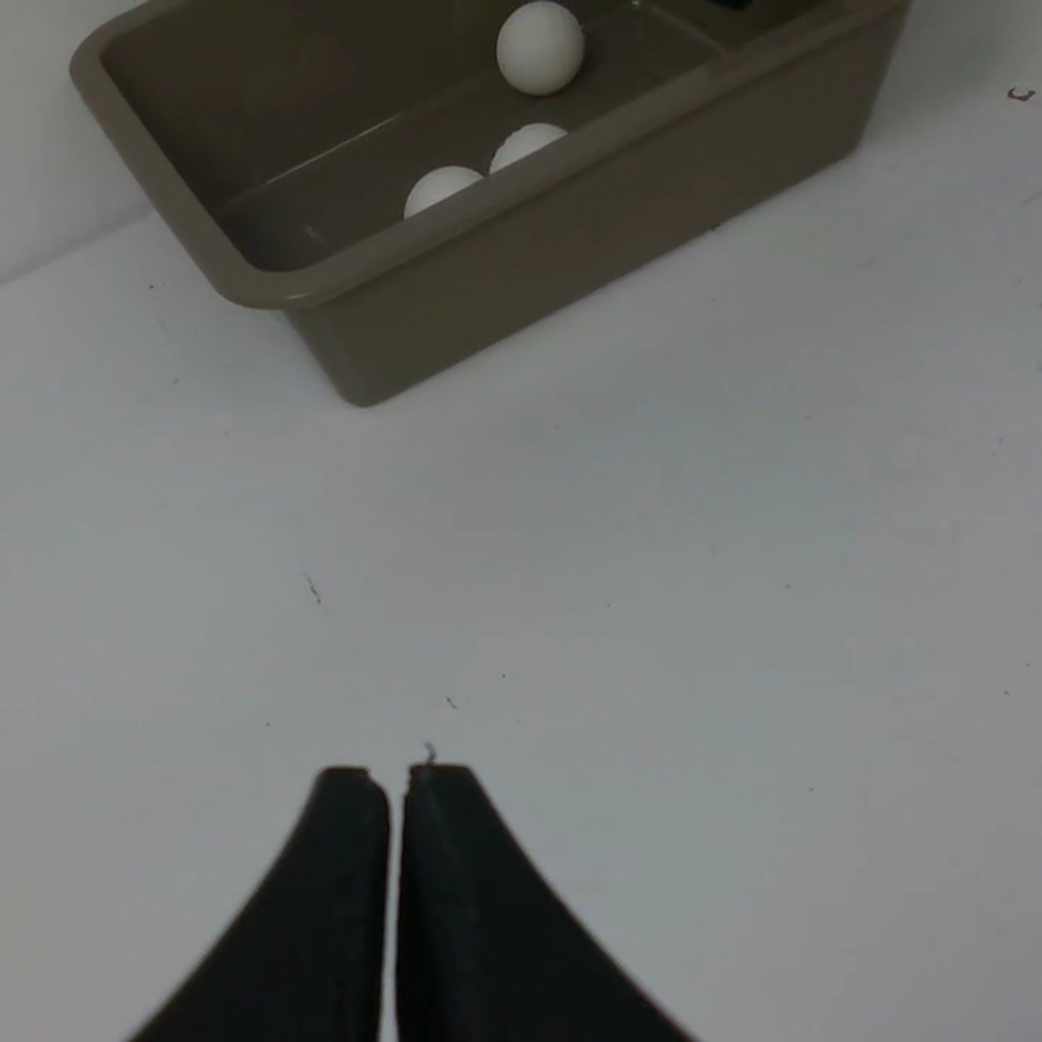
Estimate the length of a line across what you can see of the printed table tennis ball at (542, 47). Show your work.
Real span ≈ 3.9 cm
Edges: (497, 47), (583, 47)
Apparent span = 583 − 497 = 86 px
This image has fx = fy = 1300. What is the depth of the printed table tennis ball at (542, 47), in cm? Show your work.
Depth = focal length × real span / apparent span = 1300 × 3.9 / 86 = 59.0 cm
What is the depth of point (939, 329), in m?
0.470
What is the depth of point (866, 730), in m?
0.379
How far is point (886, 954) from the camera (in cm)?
33.9
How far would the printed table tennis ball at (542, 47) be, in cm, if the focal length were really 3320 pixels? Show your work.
Depth = focal length × real span / apparent span = 3320 × 3.9 / 86 = 150.6 cm
